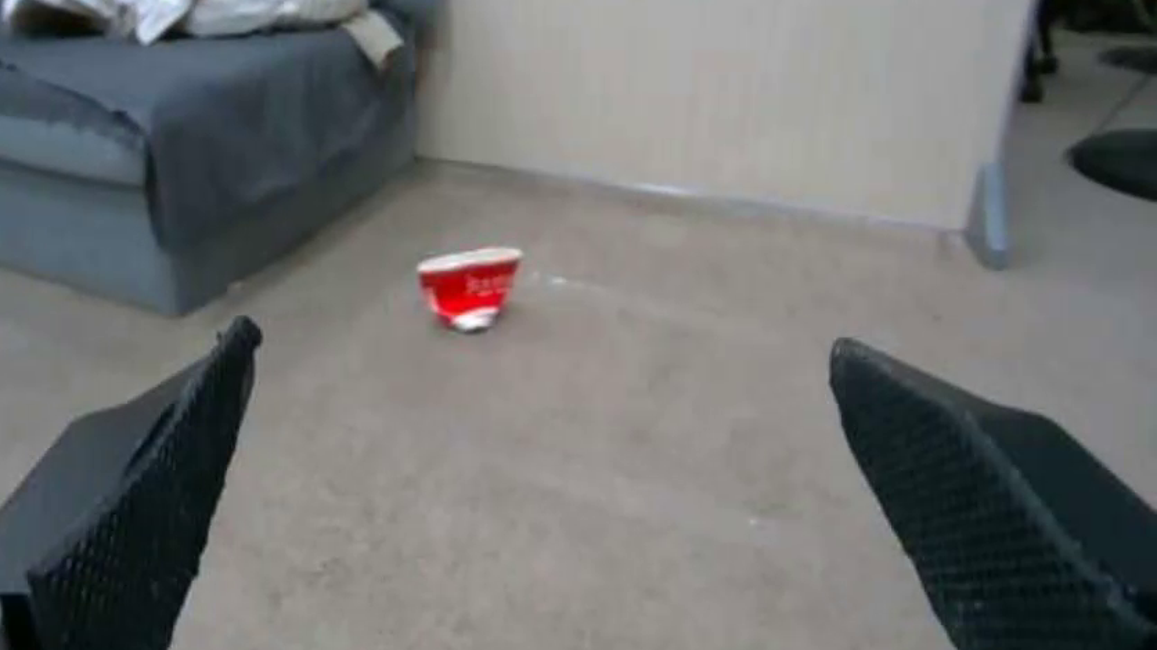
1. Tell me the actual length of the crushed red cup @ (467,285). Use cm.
13.3 cm
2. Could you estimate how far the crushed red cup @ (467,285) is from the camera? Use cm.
101.3 cm
